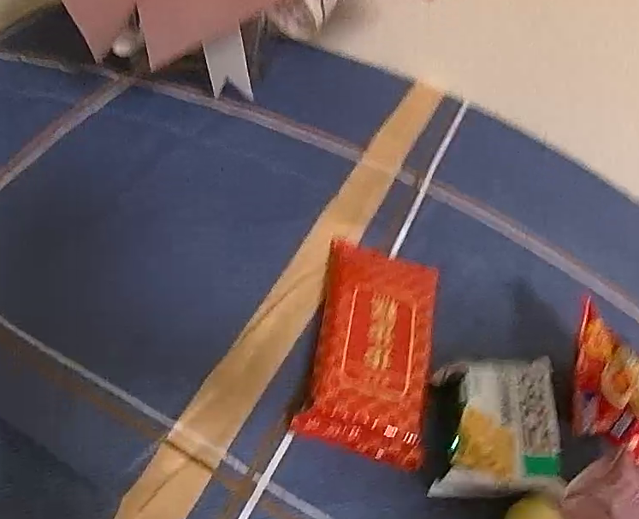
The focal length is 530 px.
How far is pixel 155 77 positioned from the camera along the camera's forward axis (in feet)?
1.28

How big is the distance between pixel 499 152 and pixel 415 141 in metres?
0.07

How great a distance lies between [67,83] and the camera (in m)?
0.38

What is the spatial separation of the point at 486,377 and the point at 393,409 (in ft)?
0.15

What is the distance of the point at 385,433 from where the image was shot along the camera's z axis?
21.6cm

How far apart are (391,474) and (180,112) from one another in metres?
0.28

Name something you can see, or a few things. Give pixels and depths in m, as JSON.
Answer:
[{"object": "red packet", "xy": [372, 357], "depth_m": 0.240}, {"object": "red chip bag", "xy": [613, 379], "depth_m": 0.231}, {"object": "green-white packet", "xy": [505, 430], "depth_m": 0.213}]

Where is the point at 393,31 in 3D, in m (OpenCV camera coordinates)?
(0.072, -0.205, 0.435)

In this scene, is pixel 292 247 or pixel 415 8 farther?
pixel 415 8

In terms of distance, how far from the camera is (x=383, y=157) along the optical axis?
35.9 centimetres

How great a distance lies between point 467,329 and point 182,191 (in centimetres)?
17.8

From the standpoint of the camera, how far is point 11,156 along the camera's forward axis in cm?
31.1

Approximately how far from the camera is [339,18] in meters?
0.45

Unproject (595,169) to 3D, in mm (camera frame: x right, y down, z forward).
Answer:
(250, -96, 428)

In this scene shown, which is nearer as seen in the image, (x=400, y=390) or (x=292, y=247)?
(x=400, y=390)

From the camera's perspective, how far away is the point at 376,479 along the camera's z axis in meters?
0.21

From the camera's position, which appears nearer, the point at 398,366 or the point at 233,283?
the point at 398,366

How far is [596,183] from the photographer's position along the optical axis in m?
0.41
